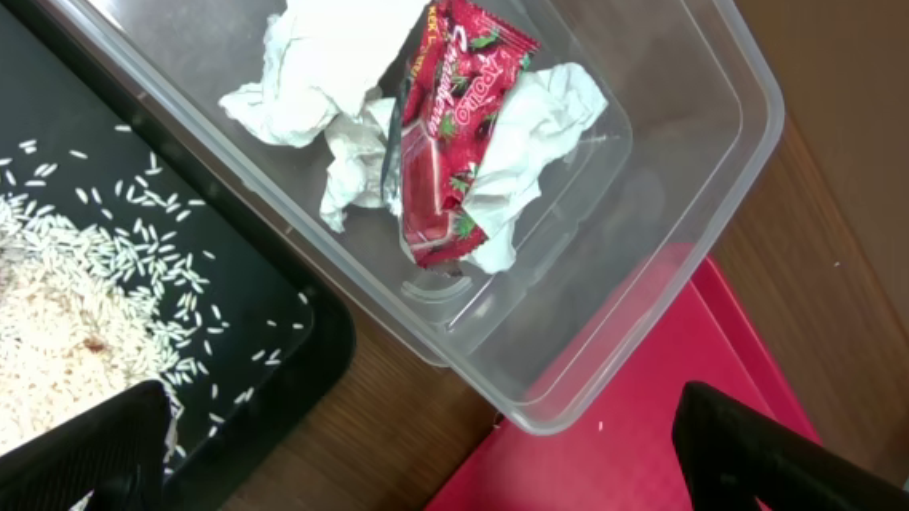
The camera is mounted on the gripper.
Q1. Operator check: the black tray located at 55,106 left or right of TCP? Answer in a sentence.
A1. With the gripper as reference, the black tray located at 55,106 sits to the left.

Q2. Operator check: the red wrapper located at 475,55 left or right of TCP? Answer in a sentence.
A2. With the gripper as reference, the red wrapper located at 475,55 sits to the right.

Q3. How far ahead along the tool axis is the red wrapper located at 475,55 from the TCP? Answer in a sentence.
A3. The red wrapper located at 475,55 lies ahead of the gripper tips, along the gripper axis, by 18.1 cm.

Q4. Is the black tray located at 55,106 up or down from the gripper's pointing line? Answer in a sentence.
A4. For pointing at the black tray located at 55,106, the required vertical shift in the gripper's frame is up.

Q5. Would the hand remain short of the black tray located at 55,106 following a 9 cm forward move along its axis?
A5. Yes.

